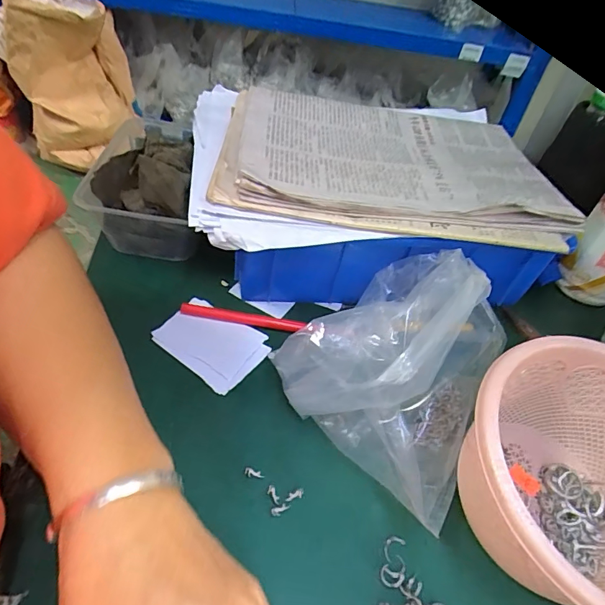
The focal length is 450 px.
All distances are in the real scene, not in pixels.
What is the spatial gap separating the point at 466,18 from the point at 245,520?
1.919 meters

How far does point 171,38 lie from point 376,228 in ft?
6.856

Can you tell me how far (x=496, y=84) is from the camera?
1.889 metres

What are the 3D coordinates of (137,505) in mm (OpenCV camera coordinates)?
(-66, 81, 181)

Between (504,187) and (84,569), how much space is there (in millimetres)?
395

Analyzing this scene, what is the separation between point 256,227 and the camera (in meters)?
0.325

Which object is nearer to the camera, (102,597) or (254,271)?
(102,597)

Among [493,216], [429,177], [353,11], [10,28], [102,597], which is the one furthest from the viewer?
[353,11]

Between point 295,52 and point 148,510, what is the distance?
225.5 cm

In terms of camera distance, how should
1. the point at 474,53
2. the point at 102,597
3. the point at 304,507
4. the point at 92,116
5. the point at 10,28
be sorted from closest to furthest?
1. the point at 102,597
2. the point at 304,507
3. the point at 10,28
4. the point at 474,53
5. the point at 92,116

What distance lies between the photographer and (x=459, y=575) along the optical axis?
10.55 inches

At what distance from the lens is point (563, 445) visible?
31.9cm

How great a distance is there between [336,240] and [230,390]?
0.135 m

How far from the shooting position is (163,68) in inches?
79.17

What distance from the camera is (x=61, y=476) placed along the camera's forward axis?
0.614ft

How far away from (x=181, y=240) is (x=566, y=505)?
350 mm

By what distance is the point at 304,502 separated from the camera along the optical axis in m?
0.283

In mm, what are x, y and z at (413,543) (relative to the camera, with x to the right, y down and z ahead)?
(68, 147, 276)

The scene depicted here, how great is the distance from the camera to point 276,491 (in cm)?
28.5

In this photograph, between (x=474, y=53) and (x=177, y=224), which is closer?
(x=177, y=224)

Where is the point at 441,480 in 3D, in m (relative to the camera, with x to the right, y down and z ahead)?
(0.089, 0.113, 0.289)

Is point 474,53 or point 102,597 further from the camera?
point 474,53

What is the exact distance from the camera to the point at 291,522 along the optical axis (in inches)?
10.85
